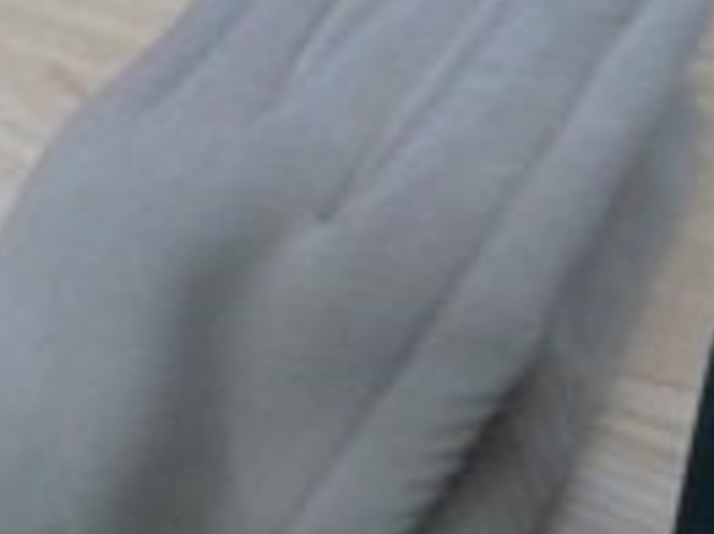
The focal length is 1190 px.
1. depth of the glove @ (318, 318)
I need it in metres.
about 0.154 metres
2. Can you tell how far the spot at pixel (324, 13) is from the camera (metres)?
about 0.193 metres
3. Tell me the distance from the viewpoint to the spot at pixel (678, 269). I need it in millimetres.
about 199 millimetres
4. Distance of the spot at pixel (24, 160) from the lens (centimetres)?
about 21.5 centimetres
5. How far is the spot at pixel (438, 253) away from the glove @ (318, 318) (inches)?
about 0.7 inches
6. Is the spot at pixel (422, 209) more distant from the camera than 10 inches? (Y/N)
N
